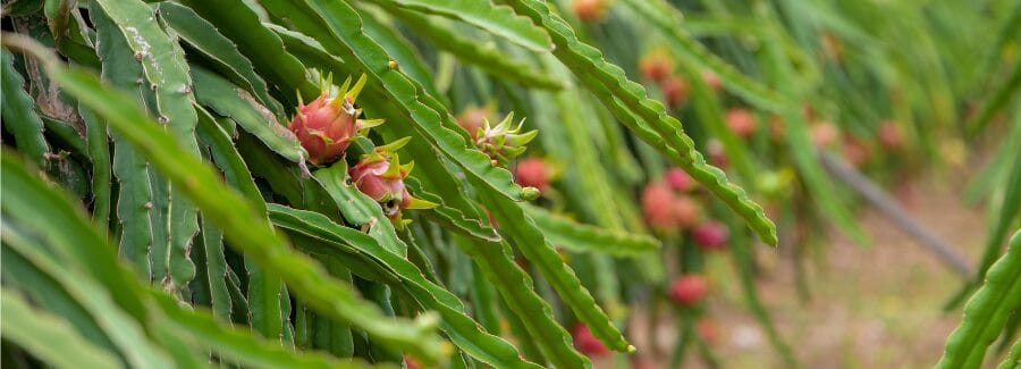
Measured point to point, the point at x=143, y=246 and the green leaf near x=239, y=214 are 0.34 metres apart.
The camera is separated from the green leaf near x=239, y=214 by 1.50 metres.
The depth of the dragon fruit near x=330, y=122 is 2.01 metres.
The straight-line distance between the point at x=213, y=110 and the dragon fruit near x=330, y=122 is 0.13 metres.
